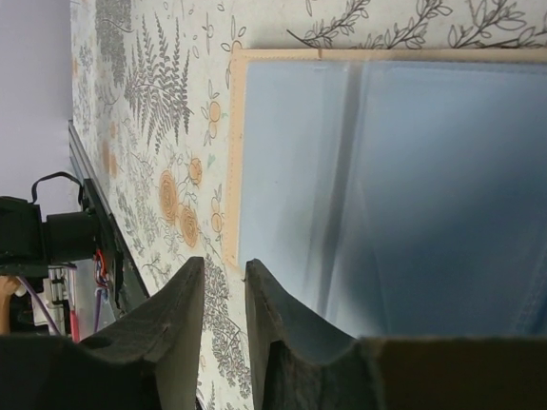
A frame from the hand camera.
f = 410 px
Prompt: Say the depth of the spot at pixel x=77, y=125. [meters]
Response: That's 0.621 m.

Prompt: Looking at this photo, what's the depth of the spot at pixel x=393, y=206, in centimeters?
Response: Approximately 12.1 cm.

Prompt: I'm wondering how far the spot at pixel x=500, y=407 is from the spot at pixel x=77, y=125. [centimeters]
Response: About 68.8 cm, straight-line.

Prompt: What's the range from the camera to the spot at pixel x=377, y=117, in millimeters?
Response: 123 mm, roughly.

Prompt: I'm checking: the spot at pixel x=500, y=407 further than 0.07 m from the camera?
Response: No.

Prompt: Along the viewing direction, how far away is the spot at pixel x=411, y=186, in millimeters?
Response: 116 mm.

